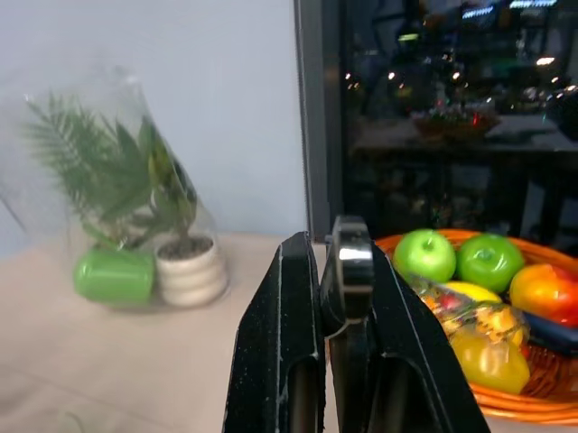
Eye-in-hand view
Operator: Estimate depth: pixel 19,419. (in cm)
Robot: 34.2
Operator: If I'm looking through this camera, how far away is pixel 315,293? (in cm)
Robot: 7.0
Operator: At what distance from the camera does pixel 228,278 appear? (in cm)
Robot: 54.1
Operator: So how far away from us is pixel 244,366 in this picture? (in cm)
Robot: 5.9
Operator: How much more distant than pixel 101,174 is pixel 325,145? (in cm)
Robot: 32.5
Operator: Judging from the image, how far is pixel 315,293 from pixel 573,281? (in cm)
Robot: 39.4
